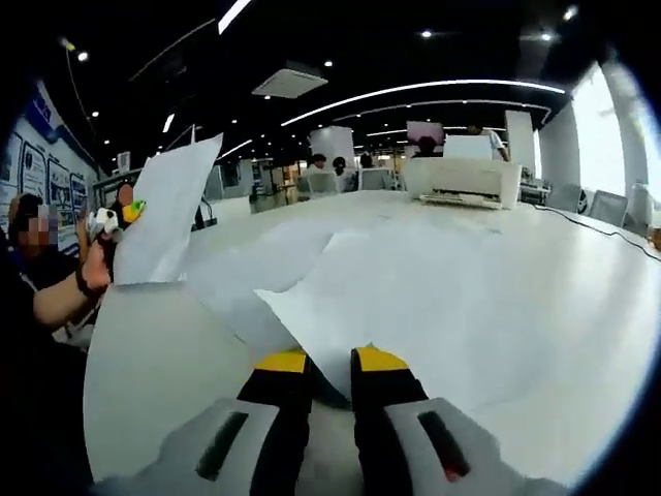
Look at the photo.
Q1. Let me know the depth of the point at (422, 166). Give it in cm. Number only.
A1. 64.2

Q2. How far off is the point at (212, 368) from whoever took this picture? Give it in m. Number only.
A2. 0.112

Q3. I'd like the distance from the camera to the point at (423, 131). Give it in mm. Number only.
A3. 2565

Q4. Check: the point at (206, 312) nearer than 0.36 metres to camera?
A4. yes

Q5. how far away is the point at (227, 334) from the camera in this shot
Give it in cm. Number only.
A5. 14.7

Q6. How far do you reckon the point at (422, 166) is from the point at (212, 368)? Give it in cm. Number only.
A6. 74.6

